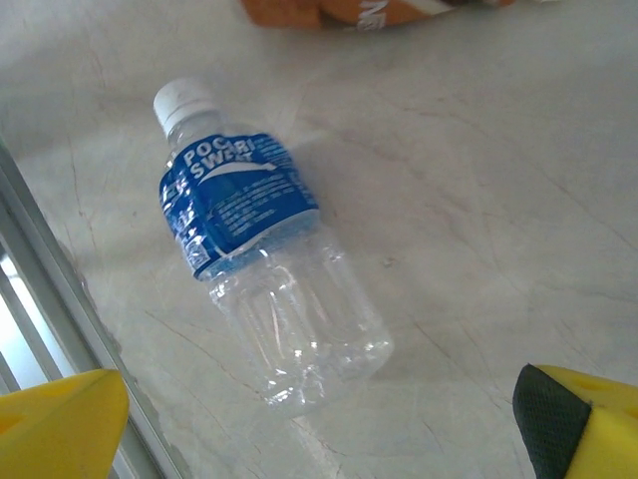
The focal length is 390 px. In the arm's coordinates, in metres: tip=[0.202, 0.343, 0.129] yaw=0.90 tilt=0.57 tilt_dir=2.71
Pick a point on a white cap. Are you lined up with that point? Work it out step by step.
White cap: pixel (184, 97)
Going straight down, the gripper lands at: (350, 329)
Error right in the image ~ -0.073 m
Error up in the image ~ 0.112 m
Image right, in the arm's axes = (cos(yaw), sin(yaw)) = (cos(0.90), sin(0.90)) = (0.622, 0.783)
Image up, in the arm's axes = (-sin(yaw), cos(yaw)) = (-0.783, 0.622)
Move = error right * image right + error up * image up = -0.073 * (0.622, 0.783) + 0.112 * (-0.783, 0.622) = (-0.133, 0.013) m
New position = tip + move = (0.202, 0.343) + (-0.133, 0.013) = (0.069, 0.356) m
Length of the move = sqrt((-0.133)**2 + 0.013**2) = 0.134 m
Lined up (within 0.02 m)? 0.134 >= 0.02, so no
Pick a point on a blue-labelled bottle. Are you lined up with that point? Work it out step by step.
Blue-labelled bottle: pixel (253, 239)
Going straight down, the gripper lands at: (350, 329)
Error right in the image ~ -0.035 m
Error up in the image ~ 0.042 m
Image right, in the arm's axes = (cos(yaw), sin(yaw)) = (cos(0.90), sin(0.90)) = (0.622, 0.783)
Image up, in the arm's axes = (-sin(yaw), cos(yaw)) = (-0.783, 0.622)
Move = error right * image right + error up * image up = -0.035 * (0.622, 0.783) + 0.042 * (-0.783, 0.622) = (-0.055, -0.001) m
New position = tip + move = (0.202, 0.343) + (-0.055, -0.001) = (0.147, 0.342) m
Length of the move = sqrt((-0.055)**2 + (-0.001)**2) = 0.055 m
Lined up (within 0.02 m)? 0.055 >= 0.02, so no
